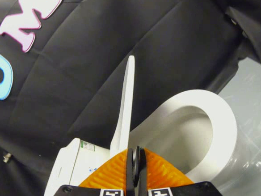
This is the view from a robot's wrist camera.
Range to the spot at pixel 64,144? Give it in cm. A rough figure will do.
81 cm

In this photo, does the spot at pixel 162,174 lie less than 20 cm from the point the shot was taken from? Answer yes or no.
yes

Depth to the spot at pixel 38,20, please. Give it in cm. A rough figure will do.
49 cm

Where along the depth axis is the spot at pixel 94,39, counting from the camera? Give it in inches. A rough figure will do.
23 in

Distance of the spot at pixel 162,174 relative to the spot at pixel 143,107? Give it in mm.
669 mm

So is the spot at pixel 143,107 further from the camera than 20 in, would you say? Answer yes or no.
yes

